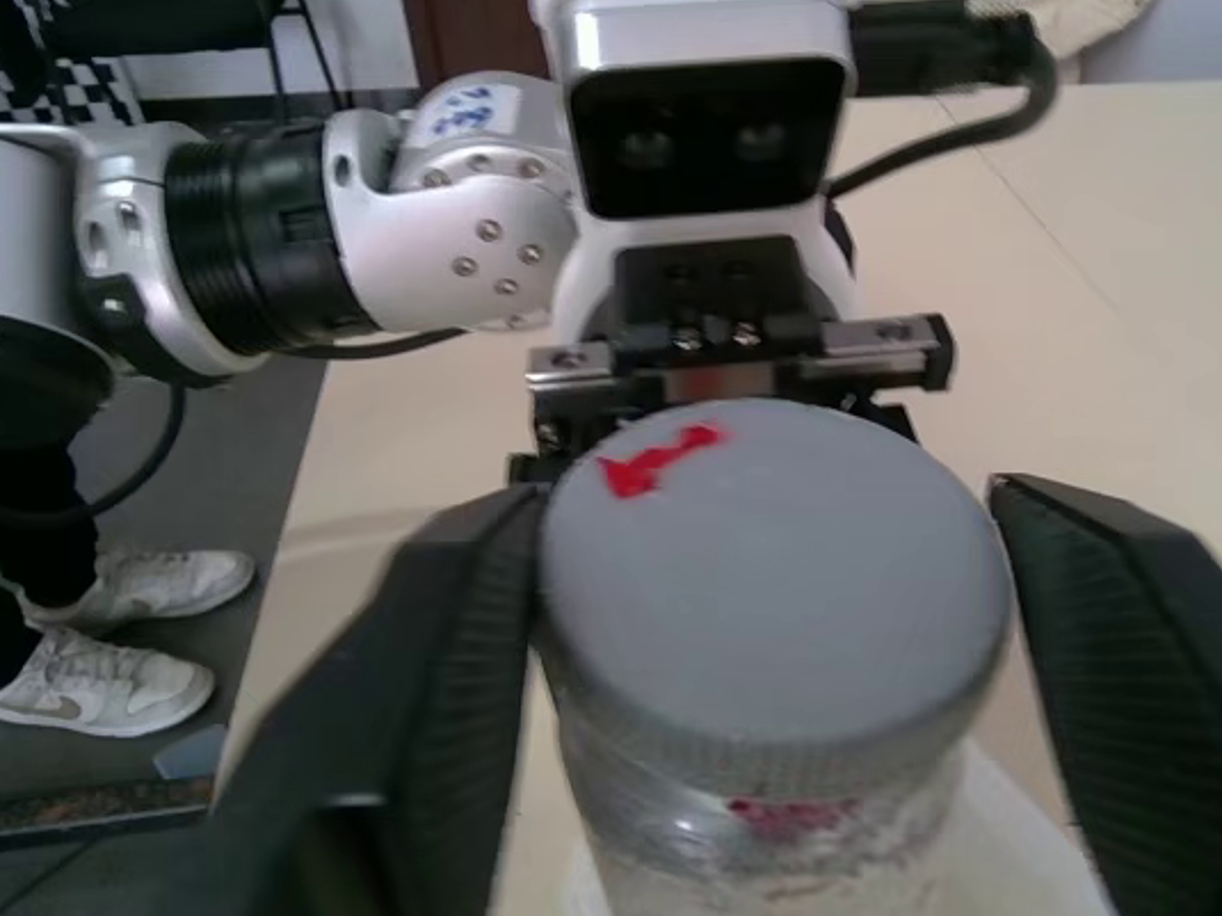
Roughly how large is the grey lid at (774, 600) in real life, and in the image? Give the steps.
Physical span ≈ 4.6 cm
Opposite edges: (547, 600), (1010, 600)
Apparent span = 1010 − 547 = 463 px
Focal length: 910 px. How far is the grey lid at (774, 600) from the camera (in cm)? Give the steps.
Depth = focal length × physical span / apparent span = 910 × 4.6 / 463 = 9.0 cm
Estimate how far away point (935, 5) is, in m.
0.143
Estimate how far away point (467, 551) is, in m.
0.082
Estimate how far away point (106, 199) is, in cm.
21.6
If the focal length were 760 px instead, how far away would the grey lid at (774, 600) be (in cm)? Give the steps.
Depth = focal length × physical span / apparent span = 760 × 4.6 / 463 = 7.6 cm
